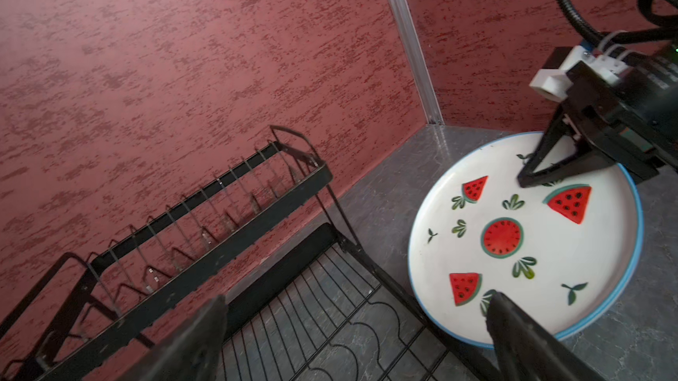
Tell me how far the end effector's fingertips are from the dish rack at x=297, y=315. Reply in plain English.

Around 38.0 cm, I'd say.

